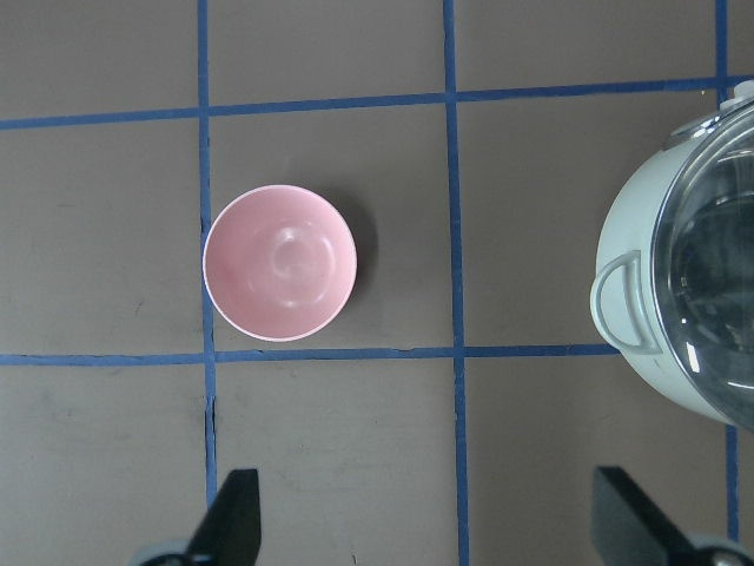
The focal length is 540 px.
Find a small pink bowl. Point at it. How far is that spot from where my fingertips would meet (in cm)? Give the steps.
Where the fingertips would meet: at (422, 480), depth: about 16.0 cm
Small pink bowl: at (278, 262), depth: about 51.6 cm
Ahead = object depth - fingertip depth = 51.6 - 16.0 = 35.6 cm
Right of the fingertips: about -11.0 cm
Down from the fingertips: about -7.7 cm
Total distance = sqrt(ahead^2 + right^2 + down^2) = sqrt(35.6^2 + (-11.0)^2 + (-7.7)^2) = 38.0 cm
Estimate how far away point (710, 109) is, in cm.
49.0
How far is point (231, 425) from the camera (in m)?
0.527
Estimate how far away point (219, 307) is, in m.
0.473
